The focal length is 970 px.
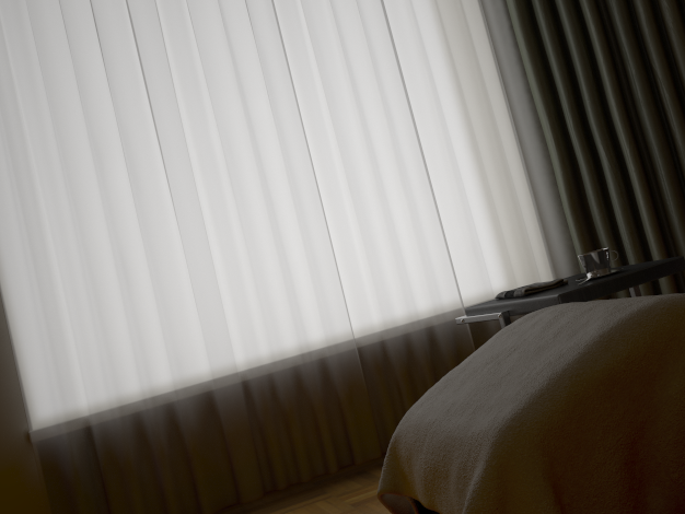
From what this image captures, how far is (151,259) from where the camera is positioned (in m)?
3.48

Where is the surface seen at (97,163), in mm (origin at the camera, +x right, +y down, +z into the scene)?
(-861, -333, 3463)

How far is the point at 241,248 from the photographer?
11.9 ft

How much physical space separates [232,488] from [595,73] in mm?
2104

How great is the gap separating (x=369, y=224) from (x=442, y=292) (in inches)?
15.5

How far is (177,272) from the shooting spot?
11.6 ft

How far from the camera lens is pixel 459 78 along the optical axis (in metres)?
3.87

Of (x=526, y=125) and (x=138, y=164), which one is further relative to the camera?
(x=526, y=125)

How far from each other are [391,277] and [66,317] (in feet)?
3.90

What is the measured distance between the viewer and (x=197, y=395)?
3.52 meters

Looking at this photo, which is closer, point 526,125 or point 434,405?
point 434,405

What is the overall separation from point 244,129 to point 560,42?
52.1 inches

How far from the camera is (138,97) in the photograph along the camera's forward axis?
3.55 metres

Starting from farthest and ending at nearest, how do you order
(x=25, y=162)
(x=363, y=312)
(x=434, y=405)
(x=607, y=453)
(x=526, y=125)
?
(x=526, y=125) > (x=363, y=312) > (x=25, y=162) > (x=434, y=405) > (x=607, y=453)

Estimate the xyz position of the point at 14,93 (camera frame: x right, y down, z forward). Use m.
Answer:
(-1.15, -0.58, 3.44)

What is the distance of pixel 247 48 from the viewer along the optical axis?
3.68 metres

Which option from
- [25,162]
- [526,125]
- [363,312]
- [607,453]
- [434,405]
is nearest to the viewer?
[607,453]

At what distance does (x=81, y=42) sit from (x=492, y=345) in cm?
201

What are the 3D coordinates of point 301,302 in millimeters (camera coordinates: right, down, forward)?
(-151, 167, 3647)

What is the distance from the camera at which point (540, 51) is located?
3.87m

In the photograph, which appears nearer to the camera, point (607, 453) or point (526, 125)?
point (607, 453)

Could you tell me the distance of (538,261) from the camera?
394cm

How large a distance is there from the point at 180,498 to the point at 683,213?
6.94 ft
